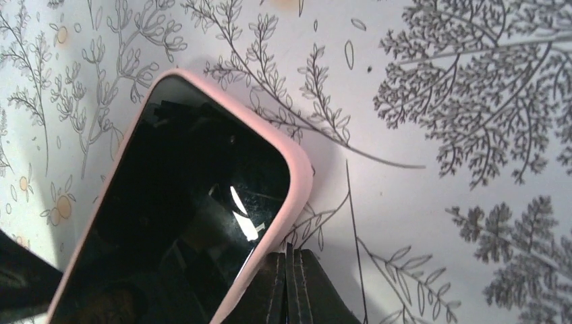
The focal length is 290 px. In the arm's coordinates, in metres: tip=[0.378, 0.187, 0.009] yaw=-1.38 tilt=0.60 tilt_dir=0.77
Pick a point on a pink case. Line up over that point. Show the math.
Pink case: pixel (300, 183)
Going straight down, the gripper lands at: (296, 265)
Gap right in the image ~ 0.005 m
Gap up in the image ~ 0.028 m
Image right, in the arm's axes = (cos(yaw), sin(yaw)) = (cos(-1.38), sin(-1.38)) = (0.190, -0.982)
Image up, in the arm's axes = (-sin(yaw), cos(yaw)) = (0.982, 0.190)
Move = gap right * image right + gap up * image up = 0.005 * (0.190, -0.982) + 0.028 * (0.982, 0.190) = (0.028, 0.000) m
Goal = tip + move = (0.378, 0.187) + (0.028, 0.000) = (0.406, 0.187) m
Distance to move = sqrt(0.028**2 + 0.000**2) = 0.028 m
Lined up already (within 0.02 m)? 0.028 >= 0.02, so no
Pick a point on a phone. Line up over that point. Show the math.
Phone: pixel (182, 223)
Going straight down, the gripper lands at: (296, 265)
Gap right in the image ~ -0.036 m
Gap up in the image ~ 0.014 m
Image right, in the arm's axes = (cos(yaw), sin(yaw)) = (cos(-1.38), sin(-1.38)) = (0.190, -0.982)
Image up, in the arm's axes = (-sin(yaw), cos(yaw)) = (0.982, 0.190)
Move = gap right * image right + gap up * image up = -0.036 * (0.190, -0.982) + 0.014 * (0.982, 0.190) = (0.007, 0.038) m
Goal = tip + move = (0.378, 0.187) + (0.007, 0.038) = (0.385, 0.225) m
Distance to move = sqrt(0.007**2 + 0.038**2) = 0.039 m
Lined up already (within 0.02 m)? 0.039 >= 0.02, so no
